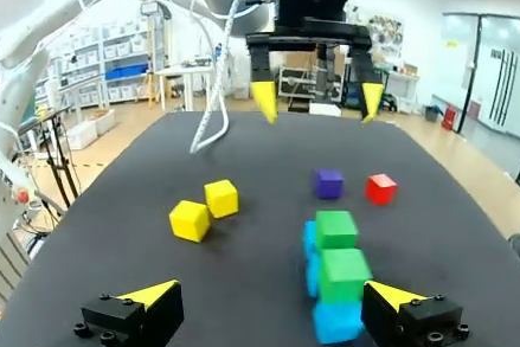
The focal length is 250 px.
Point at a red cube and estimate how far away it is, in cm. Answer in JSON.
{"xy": [380, 188], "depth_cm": 32.3}
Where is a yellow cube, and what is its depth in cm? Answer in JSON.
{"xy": [191, 220], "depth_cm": 24.1}
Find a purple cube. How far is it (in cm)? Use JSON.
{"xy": [327, 182], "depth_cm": 32.7}
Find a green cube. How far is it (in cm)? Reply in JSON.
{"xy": [346, 271], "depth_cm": 16.4}
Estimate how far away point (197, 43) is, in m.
3.48
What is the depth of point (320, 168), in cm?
40.9
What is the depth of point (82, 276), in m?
0.19
